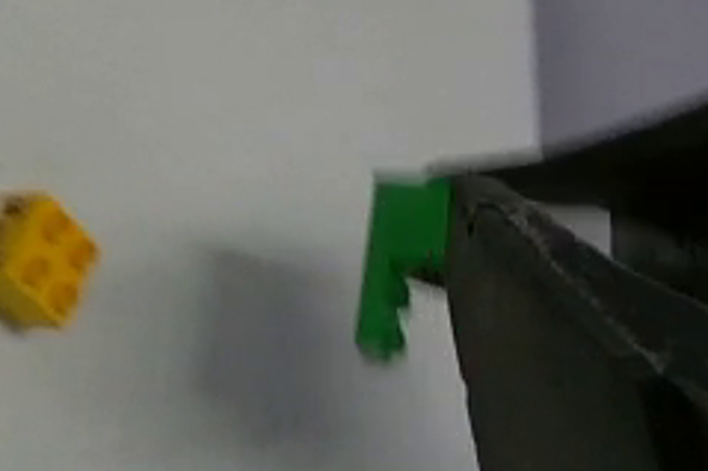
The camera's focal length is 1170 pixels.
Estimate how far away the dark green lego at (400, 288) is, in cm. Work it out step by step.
Real size ≈ 6.2 cm
Edge pixels: (392, 359), (414, 180)
Apparent size = √((414 − 392)² + (359 − 180)²) = 180 px
Distance = focal length × real size ÷ apparent size = 1170 × 6.2 ÷ 180 = 40.3 cm
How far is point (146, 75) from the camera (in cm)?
44.6
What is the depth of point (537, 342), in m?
0.107
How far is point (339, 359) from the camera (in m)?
0.551
